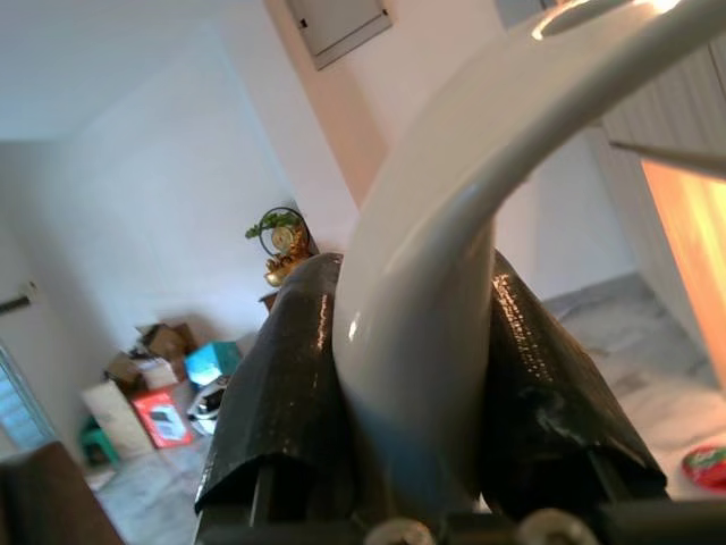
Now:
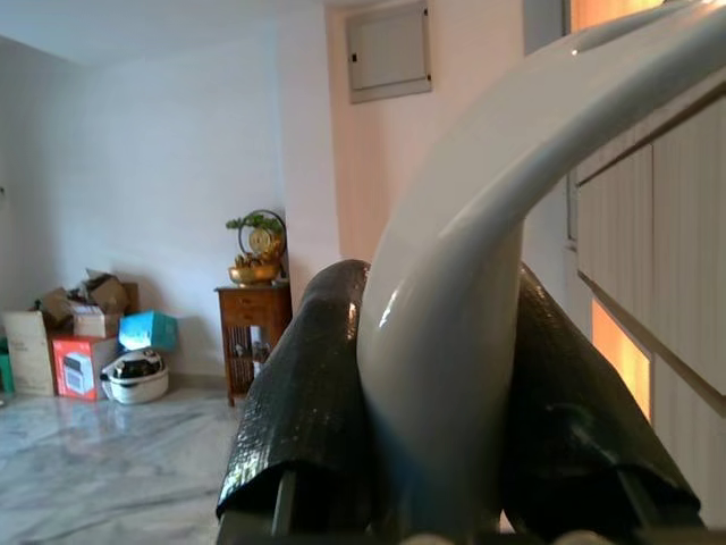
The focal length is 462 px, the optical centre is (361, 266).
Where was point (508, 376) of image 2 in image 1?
on the gripper
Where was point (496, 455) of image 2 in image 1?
on the gripper
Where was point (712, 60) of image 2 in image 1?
on the gripper
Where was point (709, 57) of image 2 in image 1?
on the gripper
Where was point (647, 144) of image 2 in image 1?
out of view
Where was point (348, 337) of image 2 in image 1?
on the gripper
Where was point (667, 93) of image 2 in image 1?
on the gripper
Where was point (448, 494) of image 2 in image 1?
on the gripper
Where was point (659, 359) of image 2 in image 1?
out of view
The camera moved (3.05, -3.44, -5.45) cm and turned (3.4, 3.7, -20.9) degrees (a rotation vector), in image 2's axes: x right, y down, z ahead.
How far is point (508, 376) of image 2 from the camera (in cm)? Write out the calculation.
Match in image 1: it moves with the camera, so can't triangulate
Estimated depth ≈ 6.0 cm
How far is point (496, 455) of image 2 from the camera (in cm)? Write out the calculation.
Match in image 1: it moves with the camera, so can't triangulate
Estimated depth ≈ 6.2 cm
